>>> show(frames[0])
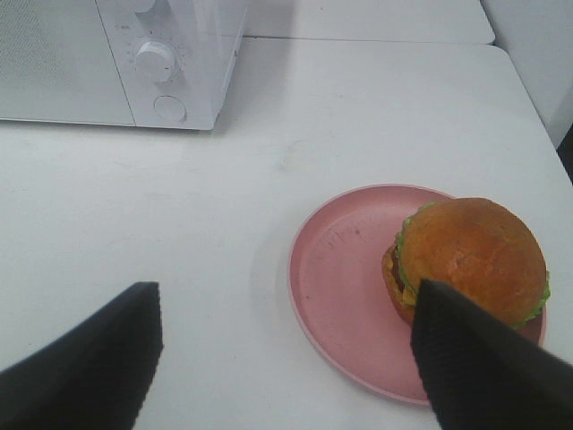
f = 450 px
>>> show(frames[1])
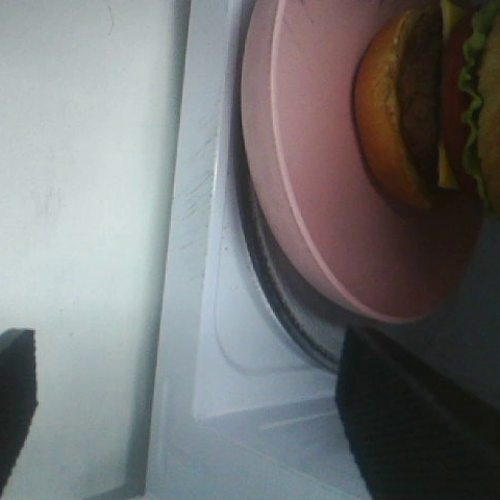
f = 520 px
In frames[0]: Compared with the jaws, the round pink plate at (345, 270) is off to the right.
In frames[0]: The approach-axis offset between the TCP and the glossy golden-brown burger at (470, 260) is 0.157 metres.
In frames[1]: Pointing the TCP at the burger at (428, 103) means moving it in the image up.
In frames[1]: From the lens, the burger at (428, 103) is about 0.248 metres away.
